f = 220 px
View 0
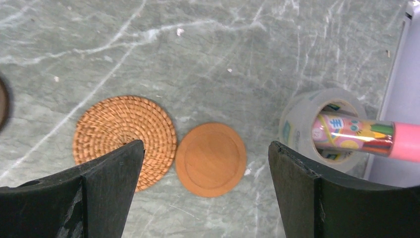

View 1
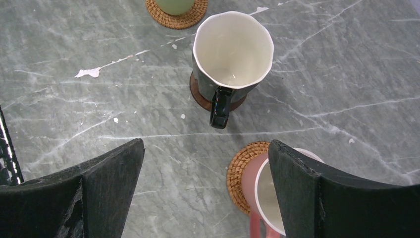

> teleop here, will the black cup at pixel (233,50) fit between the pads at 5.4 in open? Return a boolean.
true
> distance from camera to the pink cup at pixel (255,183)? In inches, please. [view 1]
8 in
